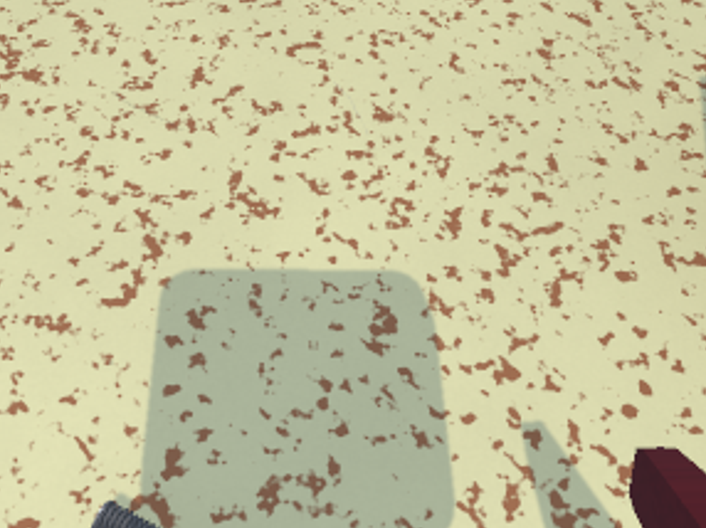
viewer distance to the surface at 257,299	0.136 m.
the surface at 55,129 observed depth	0.152 m.
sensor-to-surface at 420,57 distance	0.176 m.
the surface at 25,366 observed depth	0.124 m.
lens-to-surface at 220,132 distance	0.157 m.
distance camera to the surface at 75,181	0.145 m.
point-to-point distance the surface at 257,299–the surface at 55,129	0.053 m.
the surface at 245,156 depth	0.154 m.
